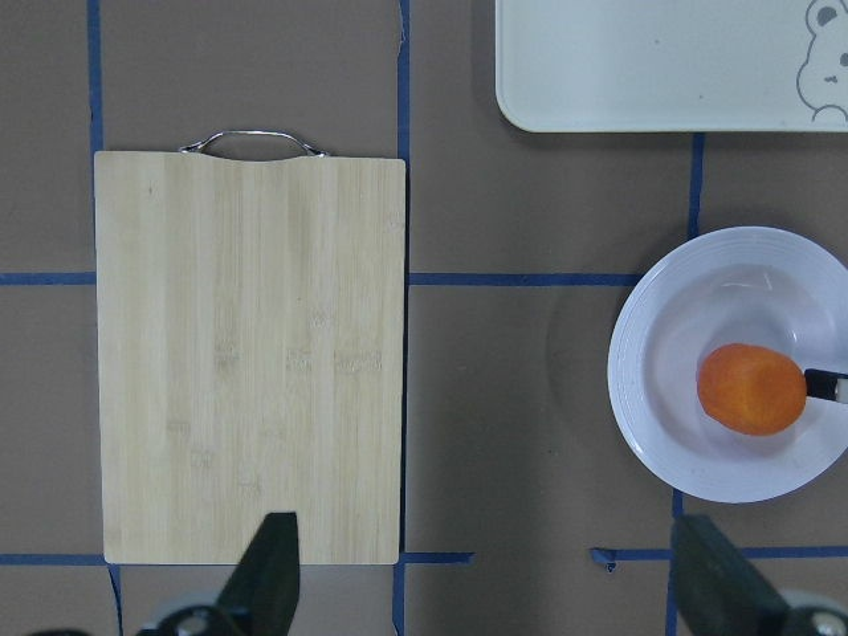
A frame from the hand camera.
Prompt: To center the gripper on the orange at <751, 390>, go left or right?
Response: Should be right.

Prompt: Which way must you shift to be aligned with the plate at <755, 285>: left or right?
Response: Right, judging by the image.

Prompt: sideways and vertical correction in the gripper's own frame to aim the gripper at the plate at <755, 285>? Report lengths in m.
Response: Shift 0.253 m right and 0.047 m up.

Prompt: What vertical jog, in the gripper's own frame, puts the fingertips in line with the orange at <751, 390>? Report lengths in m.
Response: It's 0.028 m down in the gripper's frame.

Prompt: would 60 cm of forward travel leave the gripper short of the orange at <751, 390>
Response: No.

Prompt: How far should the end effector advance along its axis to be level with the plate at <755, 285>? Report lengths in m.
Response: I'd say 0.351 m.

